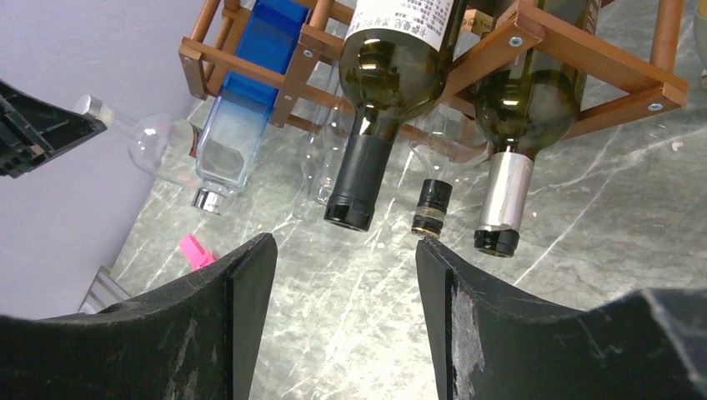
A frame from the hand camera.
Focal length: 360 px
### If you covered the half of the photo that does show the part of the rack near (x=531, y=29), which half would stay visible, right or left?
left

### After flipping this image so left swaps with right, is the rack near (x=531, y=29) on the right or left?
left

